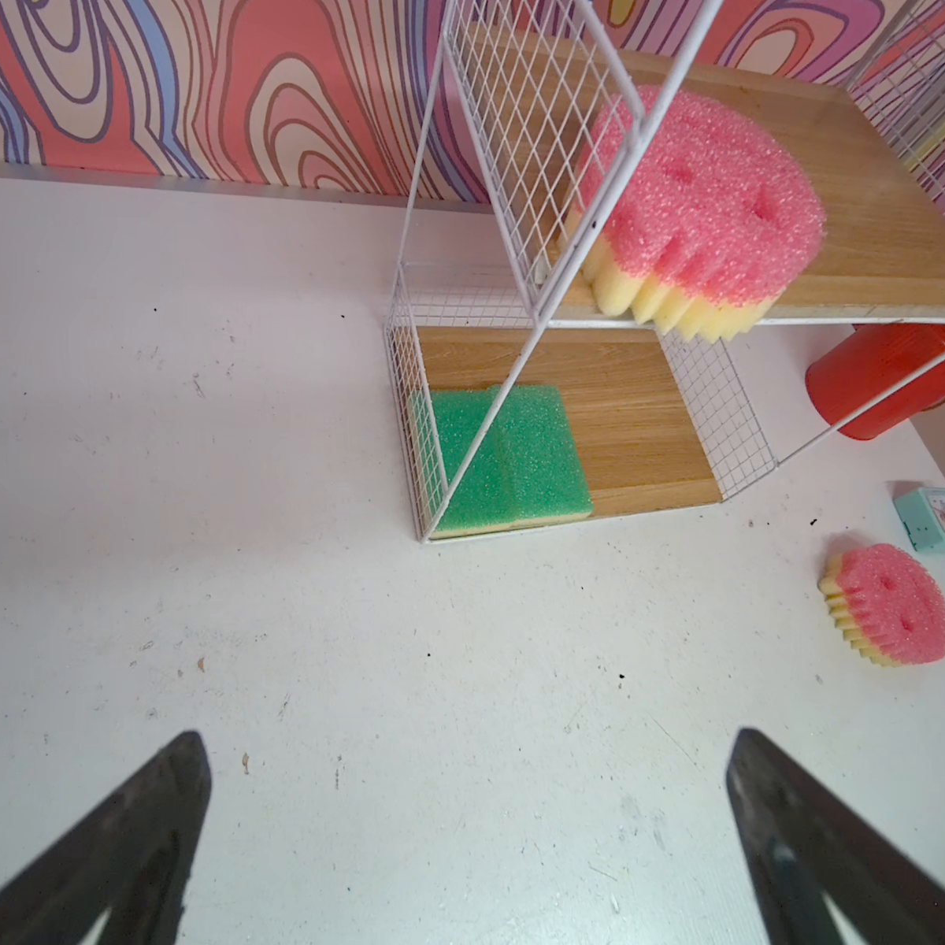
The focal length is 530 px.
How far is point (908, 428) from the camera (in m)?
0.639
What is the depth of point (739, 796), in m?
0.093
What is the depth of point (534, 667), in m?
0.393
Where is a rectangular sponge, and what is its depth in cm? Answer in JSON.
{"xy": [522, 487], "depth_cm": 42.0}
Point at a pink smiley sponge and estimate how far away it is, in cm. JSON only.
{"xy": [884, 598], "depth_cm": 46.3}
